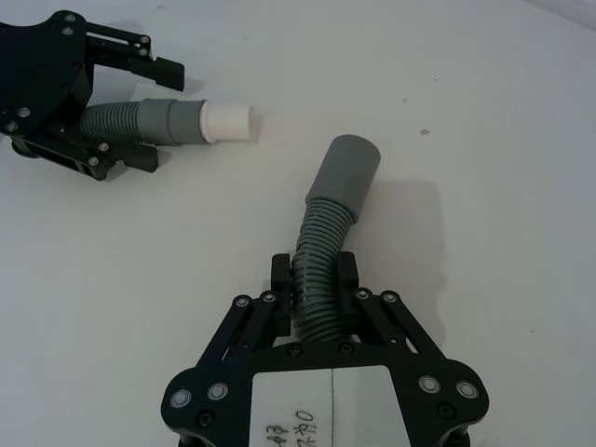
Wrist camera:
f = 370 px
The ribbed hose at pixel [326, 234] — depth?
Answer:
The ribbed hose at pixel [326, 234] sits about 16.9 centimetres away.
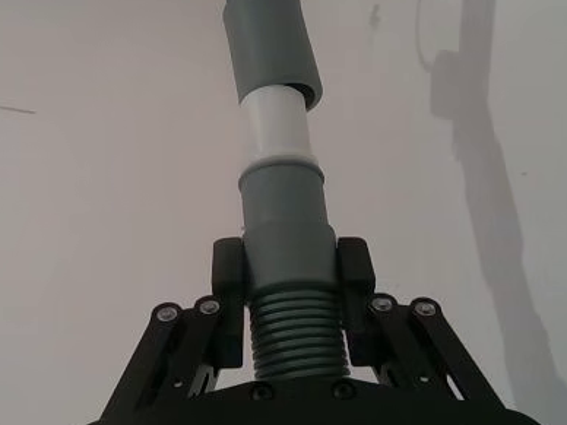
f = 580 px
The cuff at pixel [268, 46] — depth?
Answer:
The cuff at pixel [268, 46] sits about 18.0 centimetres away.
